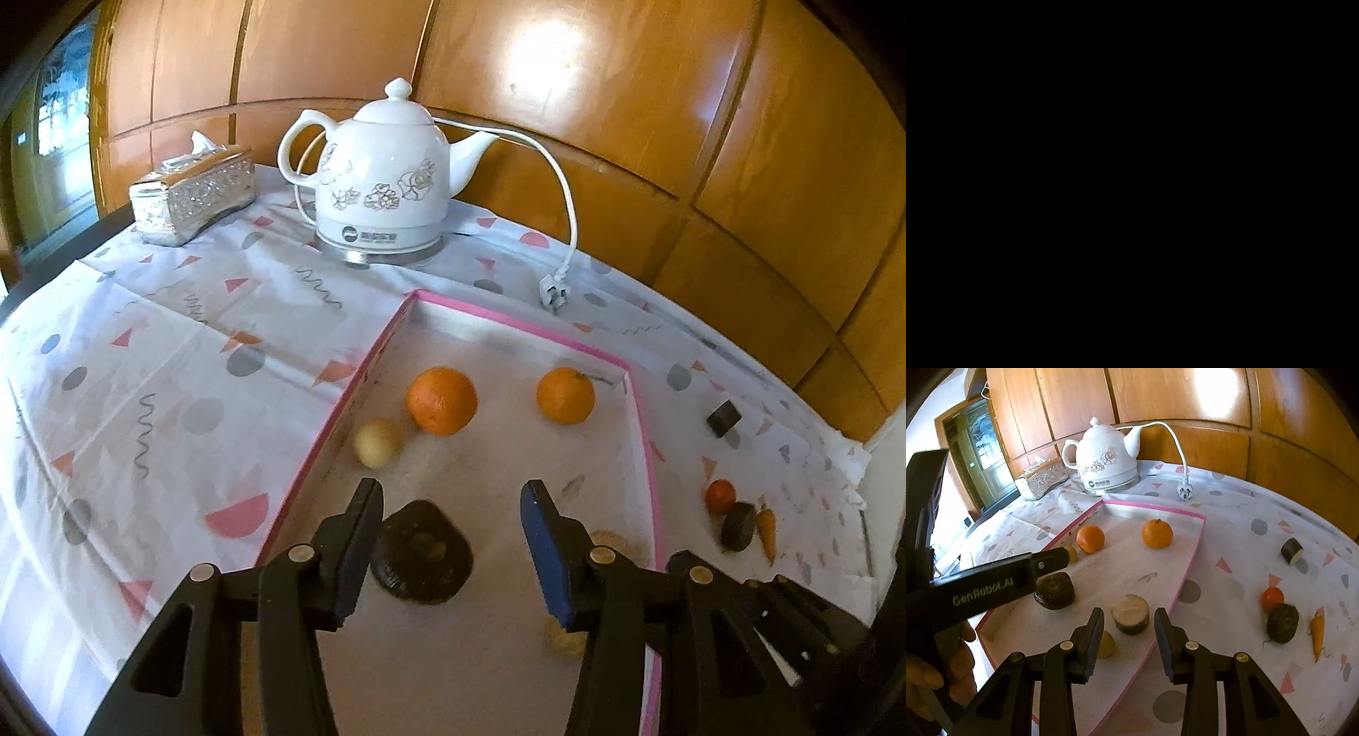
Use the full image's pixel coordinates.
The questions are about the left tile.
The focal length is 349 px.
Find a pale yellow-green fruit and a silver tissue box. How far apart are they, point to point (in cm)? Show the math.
Pale yellow-green fruit: at (376, 442), depth ≈ 17.1 cm
Silver tissue box: at (189, 196), depth ≈ 28.8 cm
Offset across the image ≈ 39.5 cm
Depth offset = 28.8 − 17.1 = 11.7 cm
Total distance = √(offset across the image² + depth offset²) = √(39.5² + 11.7²) = 41.2 cm
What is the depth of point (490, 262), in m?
0.38
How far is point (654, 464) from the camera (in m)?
0.23
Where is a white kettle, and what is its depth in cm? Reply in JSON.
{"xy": [385, 181], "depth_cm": 27.1}
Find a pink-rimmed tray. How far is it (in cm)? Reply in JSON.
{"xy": [362, 369], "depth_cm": 19.6}
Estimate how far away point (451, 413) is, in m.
0.18
